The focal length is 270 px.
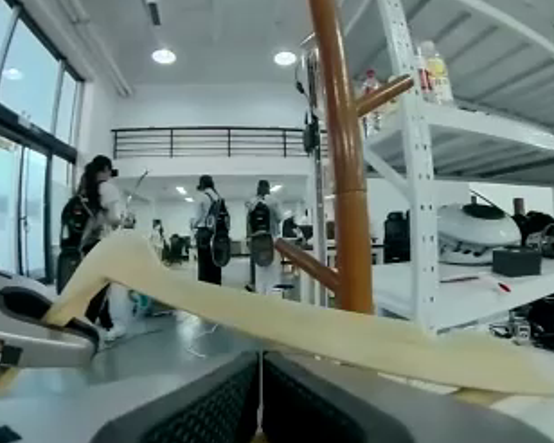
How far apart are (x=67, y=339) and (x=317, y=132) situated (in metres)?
0.997

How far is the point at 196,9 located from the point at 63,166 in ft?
12.635

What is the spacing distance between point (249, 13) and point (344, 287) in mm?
5138

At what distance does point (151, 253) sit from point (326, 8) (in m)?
0.302

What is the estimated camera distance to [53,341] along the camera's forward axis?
163 mm

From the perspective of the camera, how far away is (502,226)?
34.70 inches

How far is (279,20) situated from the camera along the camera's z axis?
13.402 feet

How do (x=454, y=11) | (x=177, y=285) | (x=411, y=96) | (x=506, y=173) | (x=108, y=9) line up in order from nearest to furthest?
(x=177, y=285), (x=411, y=96), (x=454, y=11), (x=506, y=173), (x=108, y=9)

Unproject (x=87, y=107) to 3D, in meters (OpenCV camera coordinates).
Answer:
(-3.958, -2.399, 4.725)

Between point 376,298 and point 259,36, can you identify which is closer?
point 376,298

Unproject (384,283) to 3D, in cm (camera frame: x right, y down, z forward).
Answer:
(32.7, 19.0, 79.7)

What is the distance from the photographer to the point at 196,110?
17.334 ft

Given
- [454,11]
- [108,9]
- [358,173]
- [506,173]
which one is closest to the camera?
[358,173]

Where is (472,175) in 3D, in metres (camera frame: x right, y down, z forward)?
(0.995, -0.230, 1.220)

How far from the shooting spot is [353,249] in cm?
23.4

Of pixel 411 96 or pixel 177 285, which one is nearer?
pixel 177 285

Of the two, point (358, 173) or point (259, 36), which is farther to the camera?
point (259, 36)

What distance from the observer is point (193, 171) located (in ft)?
17.274

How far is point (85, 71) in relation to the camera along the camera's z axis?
451.0cm

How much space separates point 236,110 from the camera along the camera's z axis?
5.332 meters

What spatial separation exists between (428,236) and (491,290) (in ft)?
0.861

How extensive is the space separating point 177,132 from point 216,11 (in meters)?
2.444

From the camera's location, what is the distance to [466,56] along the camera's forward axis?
84.4 centimetres
